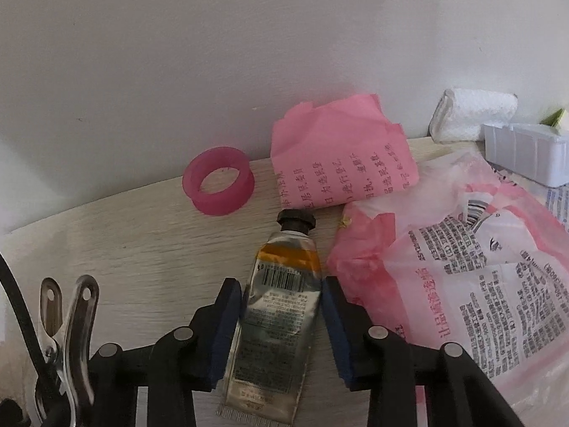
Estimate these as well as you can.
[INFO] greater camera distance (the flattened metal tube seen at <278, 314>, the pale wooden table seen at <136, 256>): pale wooden table
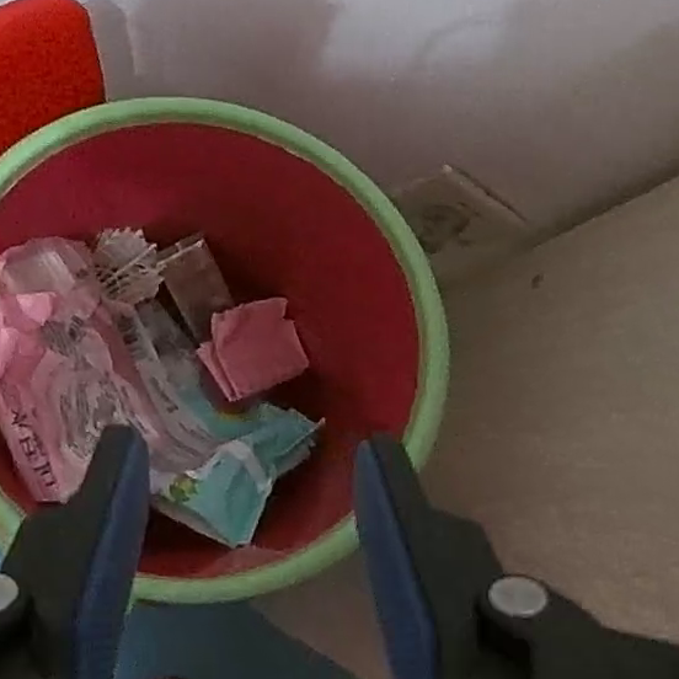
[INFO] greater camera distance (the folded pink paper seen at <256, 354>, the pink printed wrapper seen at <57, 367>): folded pink paper
